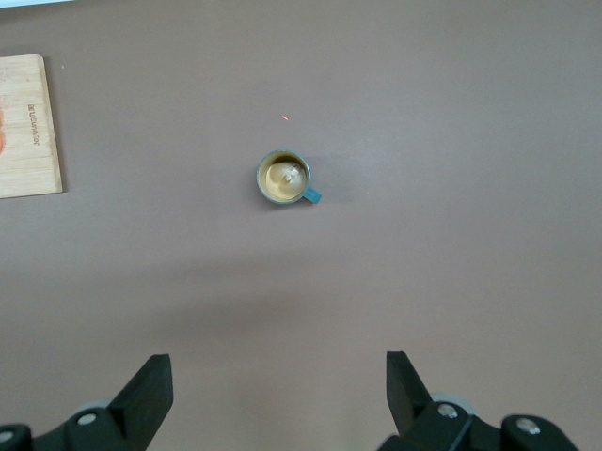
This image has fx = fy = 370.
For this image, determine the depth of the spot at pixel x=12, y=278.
67.5 centimeters
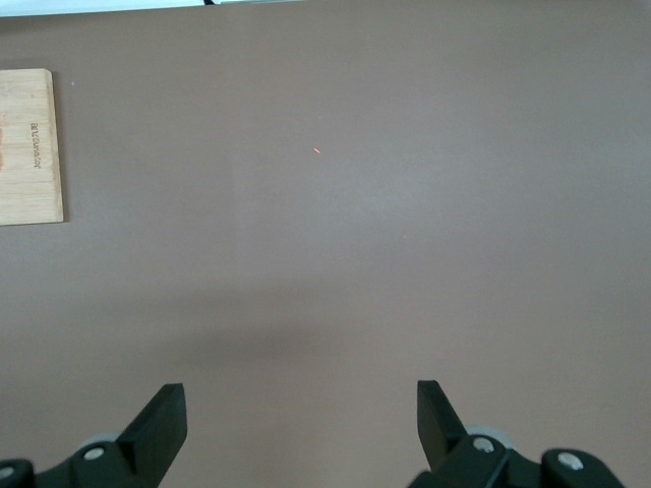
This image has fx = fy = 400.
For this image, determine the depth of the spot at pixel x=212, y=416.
64.7 centimeters
